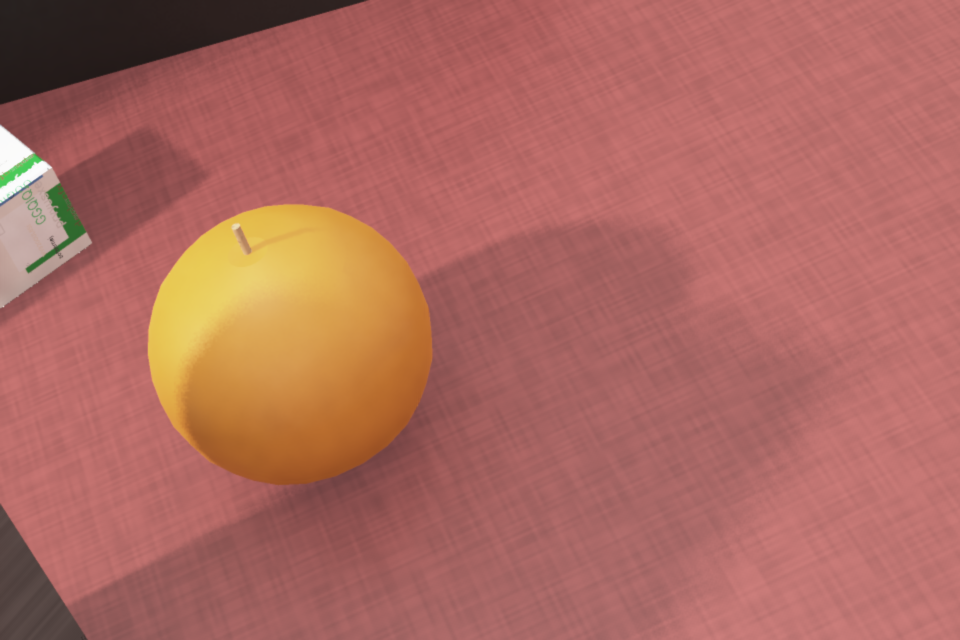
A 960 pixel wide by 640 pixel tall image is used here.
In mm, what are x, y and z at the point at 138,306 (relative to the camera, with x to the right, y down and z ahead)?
(-114, -5, 775)

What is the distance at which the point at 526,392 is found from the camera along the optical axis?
698 mm

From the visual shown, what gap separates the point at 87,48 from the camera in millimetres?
864

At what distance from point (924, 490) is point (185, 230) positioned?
0.29m

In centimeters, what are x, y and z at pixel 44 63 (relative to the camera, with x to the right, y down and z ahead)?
(-16.3, -9.6, 86.7)

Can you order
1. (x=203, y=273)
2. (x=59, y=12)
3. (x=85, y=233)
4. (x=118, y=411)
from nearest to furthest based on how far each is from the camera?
(x=203, y=273) → (x=118, y=411) → (x=85, y=233) → (x=59, y=12)

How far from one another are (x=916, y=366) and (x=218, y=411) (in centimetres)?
19.9

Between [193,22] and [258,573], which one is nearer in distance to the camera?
[258,573]

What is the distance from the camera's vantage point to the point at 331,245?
658 millimetres

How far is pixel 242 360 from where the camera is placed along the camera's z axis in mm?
644

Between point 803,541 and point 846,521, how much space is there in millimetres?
13

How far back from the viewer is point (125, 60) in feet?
2.85

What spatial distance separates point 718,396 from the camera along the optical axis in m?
0.68

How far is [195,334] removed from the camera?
65.0 cm

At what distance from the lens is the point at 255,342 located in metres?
0.64

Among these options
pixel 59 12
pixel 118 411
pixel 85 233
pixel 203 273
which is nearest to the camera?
pixel 203 273

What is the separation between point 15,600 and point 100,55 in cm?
31.9

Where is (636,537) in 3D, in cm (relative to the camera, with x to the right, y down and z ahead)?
(4.4, 6.1, 64.7)

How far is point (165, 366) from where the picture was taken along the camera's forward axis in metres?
0.66

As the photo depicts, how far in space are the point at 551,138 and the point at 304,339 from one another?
16.7 centimetres

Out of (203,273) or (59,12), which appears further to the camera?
(59,12)

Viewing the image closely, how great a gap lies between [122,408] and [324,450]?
111 millimetres

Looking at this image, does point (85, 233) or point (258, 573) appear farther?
point (85, 233)
